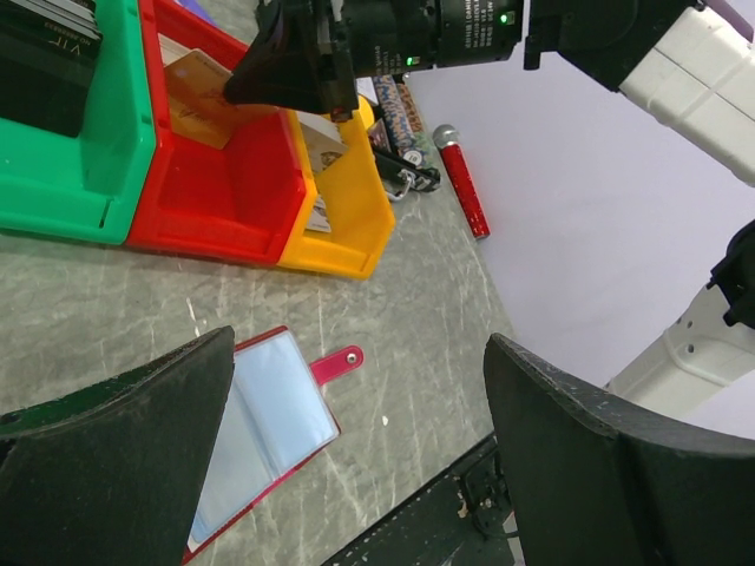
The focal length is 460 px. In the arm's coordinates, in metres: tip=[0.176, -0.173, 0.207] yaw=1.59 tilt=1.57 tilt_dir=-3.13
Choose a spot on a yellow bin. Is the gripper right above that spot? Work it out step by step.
Yellow bin: at (349, 188)
Where the gripper would land: (94, 464)
Error right in the picture ≈ 0.123 m
Error up in the picture ≈ 0.306 m
Picture right, in the arm's axes = (cos(yaw), sin(yaw)) = (cos(1.59), sin(1.59)) = (-0.019, 1.000)
Picture up, in the arm's axes = (-sin(yaw), cos(yaw)) = (-1.000, -0.019)
Move = error right · picture right + error up · picture up = 0.123 · (-0.019, 1.000) + 0.306 · (-1.000, -0.019) = (-0.308, 0.117) m
Target = tip + move = (0.176, -0.173) + (-0.308, 0.117) = (-0.132, -0.056) m
Distance to move = √((-0.308)² + 0.117²) = 0.329 m
Lined up (within 0.02 m)? 0.329 ≥ 0.02, so no
